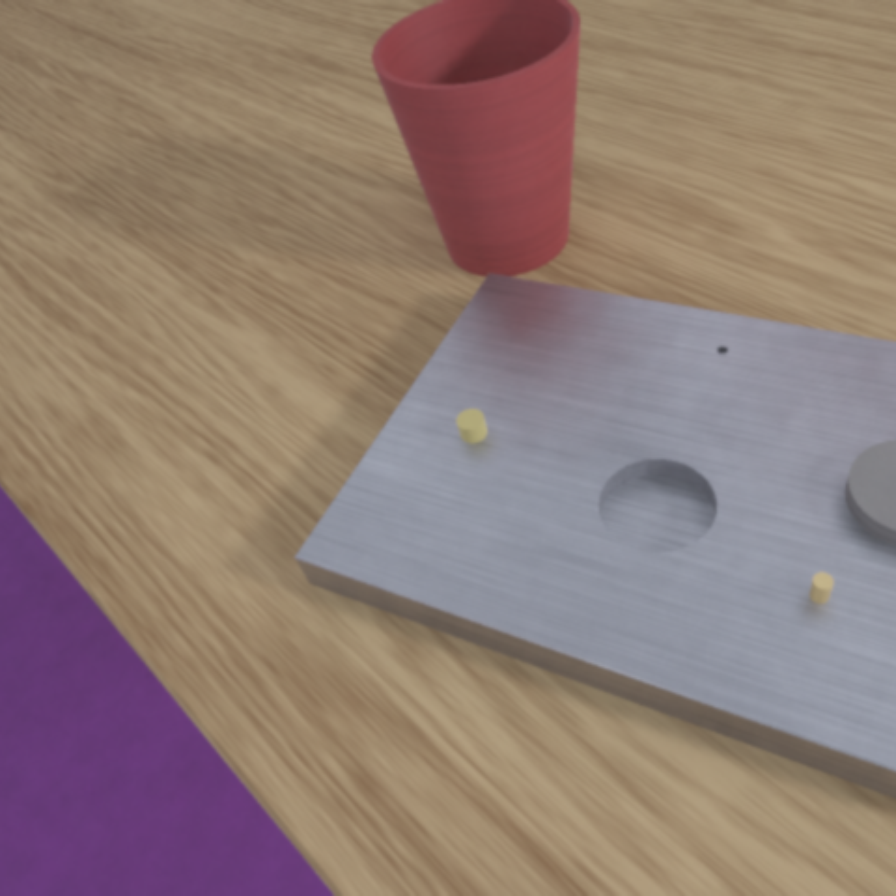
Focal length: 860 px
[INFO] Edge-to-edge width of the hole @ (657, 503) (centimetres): 3.9
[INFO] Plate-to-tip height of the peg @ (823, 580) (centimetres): 0.8
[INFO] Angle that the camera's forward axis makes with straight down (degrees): 42
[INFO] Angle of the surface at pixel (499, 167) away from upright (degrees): 8
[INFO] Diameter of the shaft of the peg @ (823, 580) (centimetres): 0.6
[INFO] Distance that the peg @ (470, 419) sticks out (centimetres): 0.8
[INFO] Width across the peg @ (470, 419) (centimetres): 1.1
